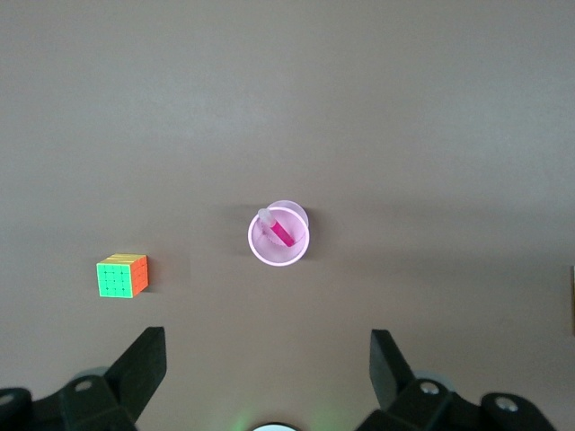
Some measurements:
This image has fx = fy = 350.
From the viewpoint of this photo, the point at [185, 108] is 58.3 centimeters away.
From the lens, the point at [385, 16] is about 53.4 centimeters away.
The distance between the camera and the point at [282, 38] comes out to 55.0 centimeters.
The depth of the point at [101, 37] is 57.0 centimeters.
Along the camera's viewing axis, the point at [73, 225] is 63.8 centimeters out.
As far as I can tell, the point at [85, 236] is 64.0 centimeters from the camera.
